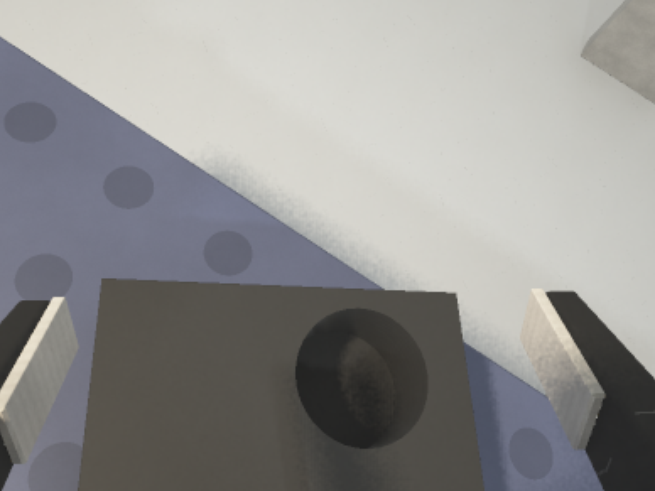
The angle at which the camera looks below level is 62°.
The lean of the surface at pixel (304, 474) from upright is 90°.
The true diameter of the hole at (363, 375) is 2 inches.
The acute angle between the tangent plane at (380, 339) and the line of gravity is 1°.
